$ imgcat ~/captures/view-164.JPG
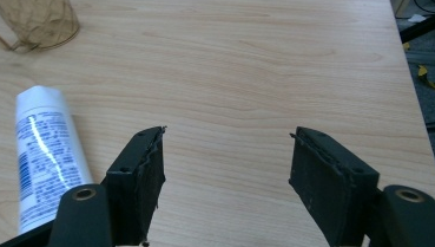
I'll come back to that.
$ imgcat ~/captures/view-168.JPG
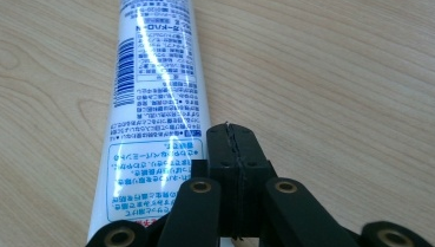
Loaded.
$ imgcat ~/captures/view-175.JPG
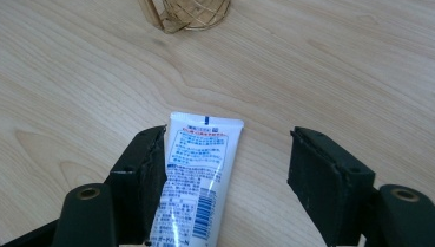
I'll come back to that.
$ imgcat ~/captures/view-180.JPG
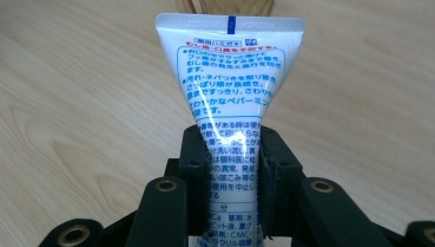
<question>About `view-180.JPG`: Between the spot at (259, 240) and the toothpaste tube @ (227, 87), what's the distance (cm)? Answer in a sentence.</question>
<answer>In the real scene, the spot at (259, 240) and the toothpaste tube @ (227, 87) are separated by 5.5 cm, point to point.</answer>
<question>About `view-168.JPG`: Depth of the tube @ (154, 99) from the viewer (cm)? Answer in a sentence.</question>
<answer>Judging by eye, the tube @ (154, 99) is 11.3 cm from the camera.</answer>
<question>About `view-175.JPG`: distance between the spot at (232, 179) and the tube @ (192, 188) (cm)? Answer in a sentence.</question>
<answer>The segment joining the spot at (232, 179) and the tube @ (192, 188) has a length of 4.1 cm.</answer>
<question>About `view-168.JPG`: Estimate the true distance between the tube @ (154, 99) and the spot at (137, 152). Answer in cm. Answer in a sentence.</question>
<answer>The straight-line distance between the tube @ (154, 99) and the spot at (137, 152) is 2.5 cm.</answer>
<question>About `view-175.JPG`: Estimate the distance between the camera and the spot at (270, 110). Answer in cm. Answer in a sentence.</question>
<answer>From where the picture was taken, the spot at (270, 110) is about 22.6 cm away.</answer>
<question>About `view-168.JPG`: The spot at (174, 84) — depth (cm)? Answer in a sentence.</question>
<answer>The spot at (174, 84) has a depth from the camera of 11.5 cm.</answer>
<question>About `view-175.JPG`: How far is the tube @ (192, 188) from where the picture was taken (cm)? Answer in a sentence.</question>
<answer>Along the camera's viewing axis, the tube @ (192, 188) is 17.0 cm out.</answer>
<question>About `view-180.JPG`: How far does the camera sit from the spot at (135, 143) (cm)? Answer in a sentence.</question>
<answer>In camera coordinates, the spot at (135, 143) has a depth of 20.8 cm.</answer>
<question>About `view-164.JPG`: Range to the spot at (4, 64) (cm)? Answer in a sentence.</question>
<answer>Relative to the camera, the spot at (4, 64) sits at a depth of 28.4 cm.</answer>
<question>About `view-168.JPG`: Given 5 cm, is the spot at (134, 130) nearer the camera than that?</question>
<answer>No</answer>
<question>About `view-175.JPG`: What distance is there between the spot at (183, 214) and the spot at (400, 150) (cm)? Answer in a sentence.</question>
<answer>The spot at (183, 214) and the spot at (400, 150) sit about 17.9 cm from each other.</answer>
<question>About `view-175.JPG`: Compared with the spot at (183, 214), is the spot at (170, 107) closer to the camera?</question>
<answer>No</answer>
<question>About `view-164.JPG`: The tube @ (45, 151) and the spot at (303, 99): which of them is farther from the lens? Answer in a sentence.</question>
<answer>Comparing the spot at (303, 99) and the tube @ (45, 151), the more distant object is the spot at (303, 99).</answer>
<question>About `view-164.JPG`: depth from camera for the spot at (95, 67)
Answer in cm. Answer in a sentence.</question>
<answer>Measured from the camera, the spot at (95, 67) is 27.0 cm away.</answer>
